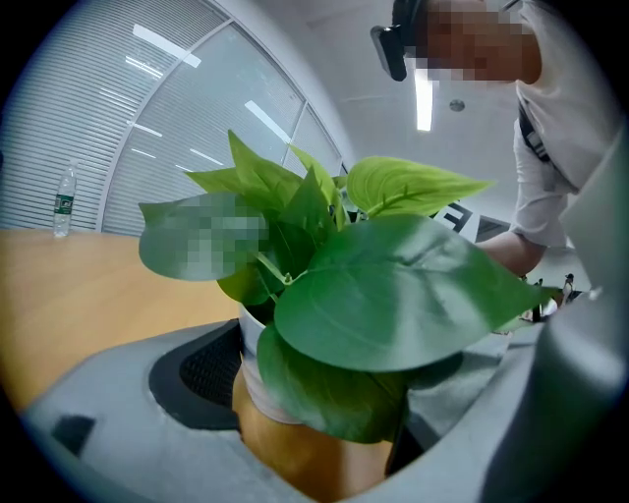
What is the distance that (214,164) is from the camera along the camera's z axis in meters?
0.744

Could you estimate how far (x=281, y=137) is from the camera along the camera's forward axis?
1.130 meters

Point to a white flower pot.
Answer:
[253,378]

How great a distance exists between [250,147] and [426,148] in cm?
274.5

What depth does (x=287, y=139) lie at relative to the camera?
119.1 centimetres

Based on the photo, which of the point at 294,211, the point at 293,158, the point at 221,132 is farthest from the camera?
the point at 293,158

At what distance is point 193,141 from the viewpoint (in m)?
0.588

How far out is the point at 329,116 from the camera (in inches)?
66.83

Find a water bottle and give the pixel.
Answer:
[61, 201]

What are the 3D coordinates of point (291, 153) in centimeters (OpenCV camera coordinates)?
(-23.6, -91.2, 128.2)

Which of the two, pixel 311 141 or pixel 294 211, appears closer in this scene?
pixel 294 211

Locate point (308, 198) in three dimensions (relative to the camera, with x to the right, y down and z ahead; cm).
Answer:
(-0.6, -3.7, 10.8)

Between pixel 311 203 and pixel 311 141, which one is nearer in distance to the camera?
pixel 311 203

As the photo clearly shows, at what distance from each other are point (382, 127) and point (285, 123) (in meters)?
1.985

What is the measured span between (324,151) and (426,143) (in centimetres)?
176.8

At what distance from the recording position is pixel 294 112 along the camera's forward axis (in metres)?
1.159

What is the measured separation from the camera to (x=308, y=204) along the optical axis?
10.8 cm

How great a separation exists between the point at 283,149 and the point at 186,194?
91.3 centimetres

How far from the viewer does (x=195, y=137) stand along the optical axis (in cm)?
58.6
